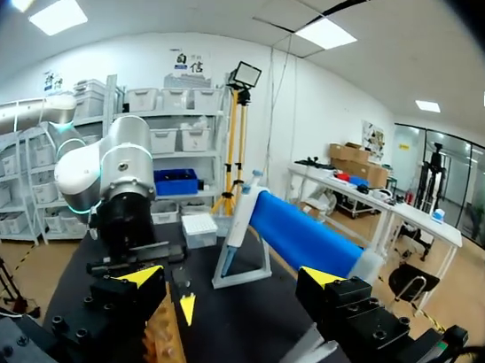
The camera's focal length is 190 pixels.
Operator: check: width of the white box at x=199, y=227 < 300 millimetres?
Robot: Yes.
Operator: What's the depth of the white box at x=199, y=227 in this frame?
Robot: 612 millimetres.
